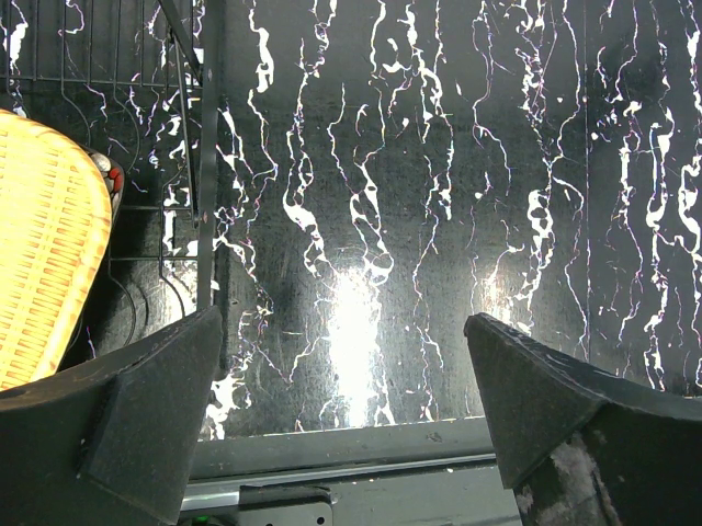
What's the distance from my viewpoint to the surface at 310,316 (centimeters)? Around 34.7 centimeters.
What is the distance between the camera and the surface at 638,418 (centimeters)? It's roughly 6.6 centimeters from the lens.
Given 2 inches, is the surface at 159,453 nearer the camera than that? no
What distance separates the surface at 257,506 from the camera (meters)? Estimated at 0.330 meters.
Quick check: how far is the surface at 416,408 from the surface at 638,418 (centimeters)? ~31.3 centimeters
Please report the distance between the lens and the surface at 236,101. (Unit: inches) Close to 13.3 inches.
